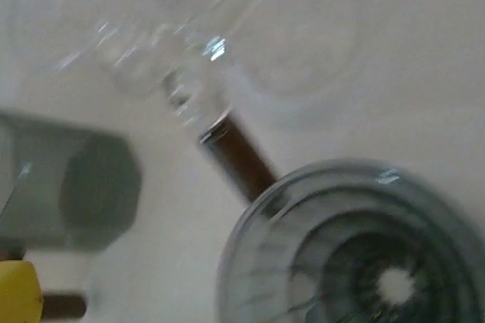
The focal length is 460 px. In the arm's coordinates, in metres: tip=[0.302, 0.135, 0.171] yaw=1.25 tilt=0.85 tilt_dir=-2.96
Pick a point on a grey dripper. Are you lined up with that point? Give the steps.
Grey dripper: at (364, 291)
Where the gripper would land if it went straight down: (404, 260)
Offset right in the picture ≈ -0.018 m
Offset up in the picture ≈ -0.015 m
Picture right, in the arm's axes = (cos(yaw), sin(yaw)) = (cos(1.25), sin(1.25)) = (0.315, 0.949)
Picture up, in the arm's axes = (-sin(yaw), cos(yaw)) = (-0.949, 0.315)
Move = offset right * picture right + offset up * picture up = -0.018 * (0.315, 0.949) + (-0.015) * (-0.949, 0.315) = (0.009, -0.022) m
New position = tip + move = (0.302, 0.135) + (0.009, -0.022) = (0.311, 0.113) m
Distance to move = sqrt(0.009^2 + (-0.022)^2) = 0.024 m
Lined up (within 0.02 m)? 0.024 >= 0.02, so no
